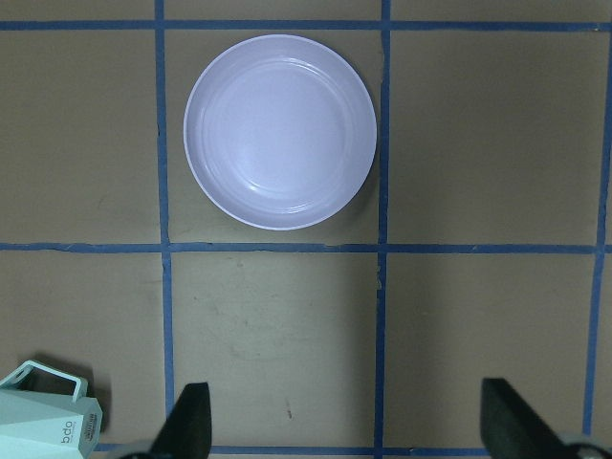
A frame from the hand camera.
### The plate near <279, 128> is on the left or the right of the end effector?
The plate near <279, 128>? left.

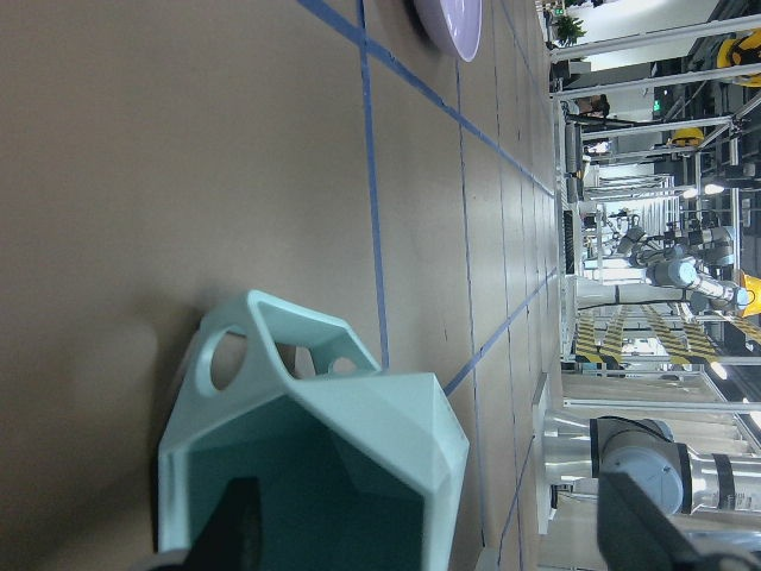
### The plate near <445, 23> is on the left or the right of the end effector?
The plate near <445, 23>? right.

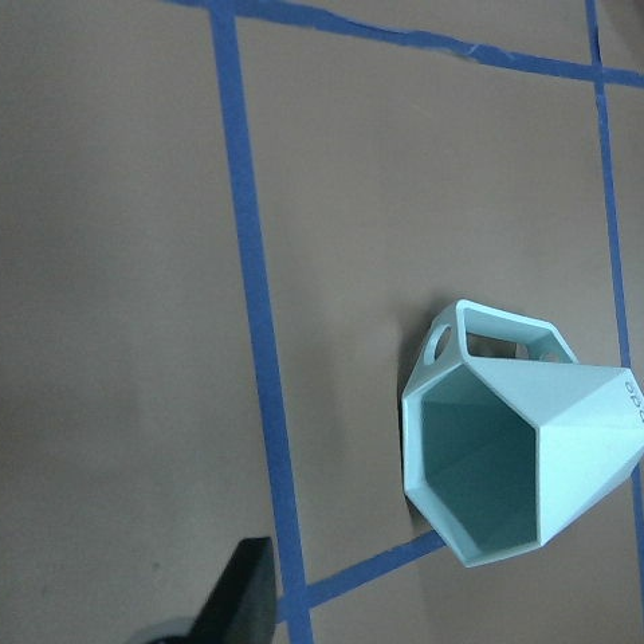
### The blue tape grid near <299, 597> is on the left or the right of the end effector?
The blue tape grid near <299, 597>? left.

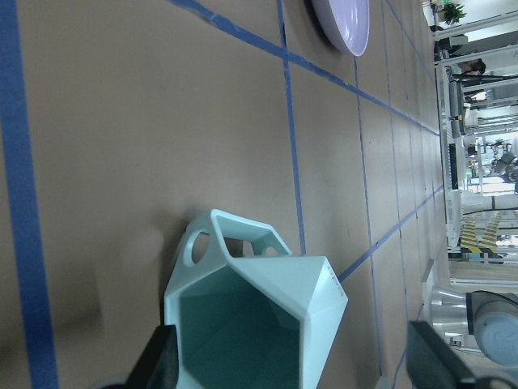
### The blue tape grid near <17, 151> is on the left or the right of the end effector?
The blue tape grid near <17, 151>? left.

